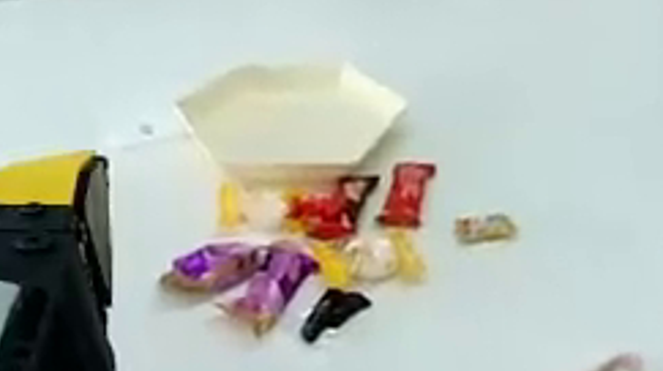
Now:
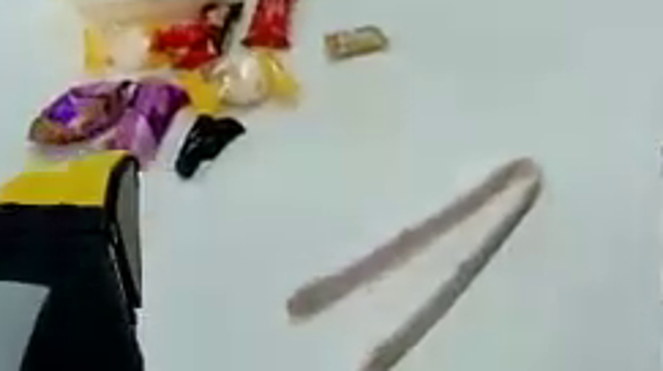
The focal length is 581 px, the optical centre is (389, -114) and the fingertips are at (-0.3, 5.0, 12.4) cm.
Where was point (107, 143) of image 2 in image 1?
[236, 301]
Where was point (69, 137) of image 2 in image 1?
[198, 288]
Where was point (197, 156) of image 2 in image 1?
[323, 324]
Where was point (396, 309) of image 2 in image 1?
out of view
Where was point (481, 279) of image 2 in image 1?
out of view
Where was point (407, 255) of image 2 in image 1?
out of view
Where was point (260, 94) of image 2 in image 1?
[389, 271]
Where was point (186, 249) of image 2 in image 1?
out of view
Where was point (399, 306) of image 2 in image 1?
out of view
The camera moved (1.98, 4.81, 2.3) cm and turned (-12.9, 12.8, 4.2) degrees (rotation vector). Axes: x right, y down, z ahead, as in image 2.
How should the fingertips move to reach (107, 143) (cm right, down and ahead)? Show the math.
Same point in image 1: (236, 301)
Lens distortion: too large to triangulate
Depth by eye ≈ 27.7 cm
Right of the camera ≈ -15.9 cm
Down from the camera ≈ 14.5 cm
Offset = (right, down, depth) − fingertips = (-15.9, 14.5, 27.7) − (-0.3, 5.0, 12.4) = (-15.6, 9.5, 15.3) cm
Would closing now pinch that exact spot? no
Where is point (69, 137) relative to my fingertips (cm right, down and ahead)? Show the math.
Same point in image 1: (198, 288)
Lens distortion: too large to triangulate
Depth by eye ≈ 28.3 cm
Right of the camera ≈ -19.0 cm
Down from the camera ≈ 14.9 cm
Offset = (right, down, depth) − fingertips = (-19.0, 14.9, 28.3) − (-0.3, 5.0, 12.4) = (-18.7, 9.9, 15.9) cm
Would closing now pinch that exact spot? no
